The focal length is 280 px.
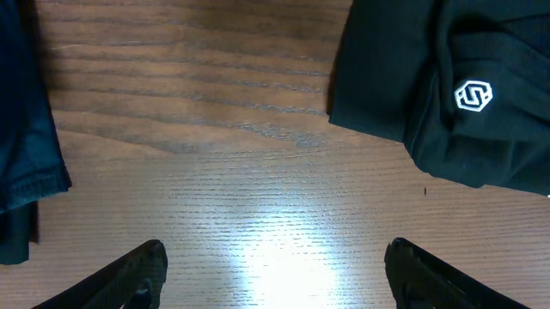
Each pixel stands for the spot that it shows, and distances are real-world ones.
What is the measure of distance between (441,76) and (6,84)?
24.7 cm

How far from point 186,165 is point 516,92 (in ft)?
0.689

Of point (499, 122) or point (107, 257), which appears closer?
point (499, 122)

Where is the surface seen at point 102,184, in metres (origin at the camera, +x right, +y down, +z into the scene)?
(-0.119, 0.020, 0.190)

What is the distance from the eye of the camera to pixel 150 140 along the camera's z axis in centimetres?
18.6

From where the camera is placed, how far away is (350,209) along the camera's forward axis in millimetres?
203

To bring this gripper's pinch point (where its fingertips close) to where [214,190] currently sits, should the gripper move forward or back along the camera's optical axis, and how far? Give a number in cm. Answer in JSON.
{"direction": "forward", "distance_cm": 10.0}

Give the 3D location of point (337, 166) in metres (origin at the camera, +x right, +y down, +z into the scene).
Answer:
(0.042, 0.008, 0.196)

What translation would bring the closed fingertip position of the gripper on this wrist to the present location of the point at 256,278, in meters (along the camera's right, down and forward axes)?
(-0.015, 0.059, 0.115)

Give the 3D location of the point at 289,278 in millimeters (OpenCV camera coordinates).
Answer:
(9, 94, 211)

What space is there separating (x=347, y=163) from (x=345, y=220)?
43mm

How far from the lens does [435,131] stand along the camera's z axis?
0.167 meters

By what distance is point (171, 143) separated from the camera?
0.612 feet

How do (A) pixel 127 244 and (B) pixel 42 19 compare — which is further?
(A) pixel 127 244

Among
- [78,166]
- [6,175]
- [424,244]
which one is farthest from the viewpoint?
[424,244]

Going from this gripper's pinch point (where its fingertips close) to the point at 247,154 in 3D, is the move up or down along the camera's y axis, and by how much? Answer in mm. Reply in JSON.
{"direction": "up", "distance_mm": 34}

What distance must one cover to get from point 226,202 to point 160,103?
8.0 centimetres

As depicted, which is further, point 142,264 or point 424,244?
point 424,244

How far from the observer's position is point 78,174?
0.187 m

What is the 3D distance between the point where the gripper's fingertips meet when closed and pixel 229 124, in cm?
11.0

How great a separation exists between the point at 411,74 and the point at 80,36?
0.210 meters

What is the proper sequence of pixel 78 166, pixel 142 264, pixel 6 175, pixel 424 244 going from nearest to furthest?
pixel 142 264 < pixel 6 175 < pixel 78 166 < pixel 424 244

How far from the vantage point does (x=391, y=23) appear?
6.91 inches

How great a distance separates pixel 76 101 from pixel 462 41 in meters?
0.238

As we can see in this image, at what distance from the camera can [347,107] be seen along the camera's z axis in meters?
0.184

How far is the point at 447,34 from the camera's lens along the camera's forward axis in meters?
0.164

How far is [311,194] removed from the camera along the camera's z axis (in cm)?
19.9
